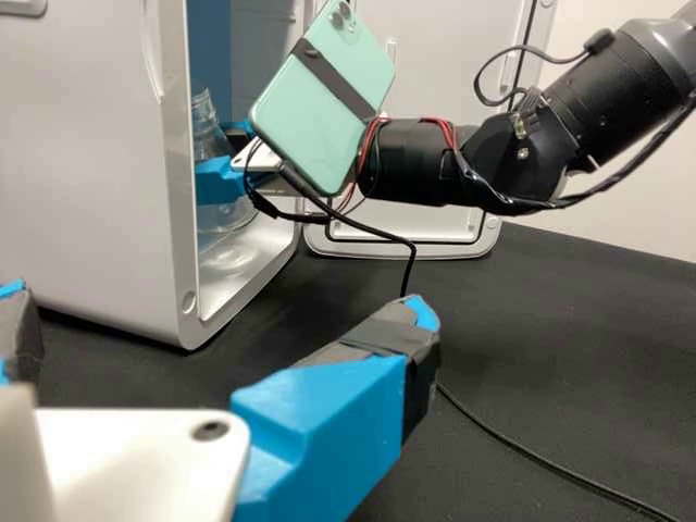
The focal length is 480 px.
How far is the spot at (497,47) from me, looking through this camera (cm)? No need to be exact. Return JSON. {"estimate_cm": 56}
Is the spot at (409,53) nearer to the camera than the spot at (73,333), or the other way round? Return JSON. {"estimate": "spot at (73,333)"}
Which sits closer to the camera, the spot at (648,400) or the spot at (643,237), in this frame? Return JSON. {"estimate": "spot at (648,400)"}
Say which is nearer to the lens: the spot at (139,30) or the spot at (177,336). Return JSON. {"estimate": "spot at (139,30)"}
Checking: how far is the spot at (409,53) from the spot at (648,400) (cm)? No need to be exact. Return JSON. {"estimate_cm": 42}
